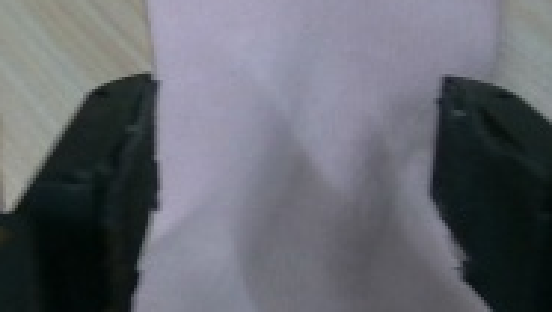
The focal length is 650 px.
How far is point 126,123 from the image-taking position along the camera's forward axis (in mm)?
82

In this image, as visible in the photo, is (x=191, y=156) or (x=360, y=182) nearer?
(x=360, y=182)

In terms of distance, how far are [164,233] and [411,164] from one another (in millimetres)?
56

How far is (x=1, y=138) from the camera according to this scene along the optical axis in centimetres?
15.4

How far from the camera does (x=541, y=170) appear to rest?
7.3 cm

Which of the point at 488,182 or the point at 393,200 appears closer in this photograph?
the point at 488,182

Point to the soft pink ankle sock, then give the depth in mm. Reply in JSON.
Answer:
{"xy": [324, 28], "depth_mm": 139}

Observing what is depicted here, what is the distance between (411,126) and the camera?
0.132m

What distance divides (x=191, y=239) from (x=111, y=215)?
0.074m

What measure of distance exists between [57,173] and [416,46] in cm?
8.7

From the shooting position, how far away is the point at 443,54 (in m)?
0.135

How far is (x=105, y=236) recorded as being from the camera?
7.0 cm

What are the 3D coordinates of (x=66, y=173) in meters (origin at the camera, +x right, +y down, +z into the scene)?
(-0.023, 0.002, 0.070)

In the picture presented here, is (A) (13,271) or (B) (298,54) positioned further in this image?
(B) (298,54)

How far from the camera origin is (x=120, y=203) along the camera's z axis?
0.239 feet

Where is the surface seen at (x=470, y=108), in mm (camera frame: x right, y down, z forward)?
(27, -7, 90)

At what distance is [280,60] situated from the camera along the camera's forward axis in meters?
0.148

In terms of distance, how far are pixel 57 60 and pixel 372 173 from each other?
0.273ft
